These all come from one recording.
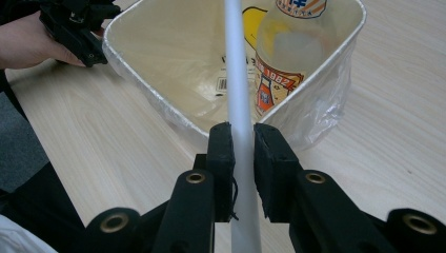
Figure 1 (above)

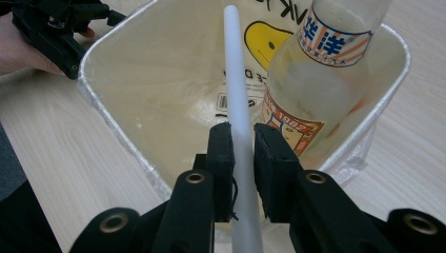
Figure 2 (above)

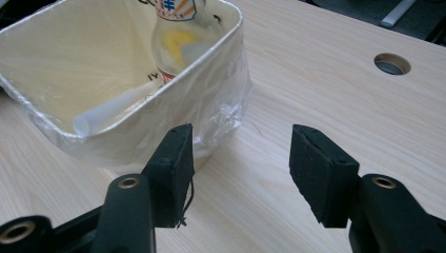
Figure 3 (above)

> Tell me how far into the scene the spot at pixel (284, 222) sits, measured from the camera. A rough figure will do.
22 cm
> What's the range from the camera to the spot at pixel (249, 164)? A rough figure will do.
26 cm
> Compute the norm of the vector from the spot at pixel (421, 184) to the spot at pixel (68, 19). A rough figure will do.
39 cm
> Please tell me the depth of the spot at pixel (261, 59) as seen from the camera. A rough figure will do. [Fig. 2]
25 cm
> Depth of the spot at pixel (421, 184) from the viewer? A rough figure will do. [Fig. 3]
24 cm
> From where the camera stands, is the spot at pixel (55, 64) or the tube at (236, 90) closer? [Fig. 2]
the tube at (236, 90)
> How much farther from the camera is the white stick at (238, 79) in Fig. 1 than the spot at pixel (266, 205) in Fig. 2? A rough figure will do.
4 cm
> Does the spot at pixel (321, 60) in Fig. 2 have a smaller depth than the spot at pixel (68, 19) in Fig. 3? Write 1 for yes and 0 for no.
1
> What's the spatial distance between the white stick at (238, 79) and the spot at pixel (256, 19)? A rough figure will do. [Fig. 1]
17 cm
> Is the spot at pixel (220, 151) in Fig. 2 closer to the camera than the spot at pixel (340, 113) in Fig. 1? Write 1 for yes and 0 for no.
1
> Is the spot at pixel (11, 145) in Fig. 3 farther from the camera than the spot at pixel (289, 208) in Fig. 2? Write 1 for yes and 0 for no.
1
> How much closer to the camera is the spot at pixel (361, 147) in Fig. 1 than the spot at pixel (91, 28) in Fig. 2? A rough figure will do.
10 cm
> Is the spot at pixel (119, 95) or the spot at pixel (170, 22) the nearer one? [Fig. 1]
the spot at pixel (170, 22)
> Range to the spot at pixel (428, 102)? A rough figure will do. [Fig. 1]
28 cm
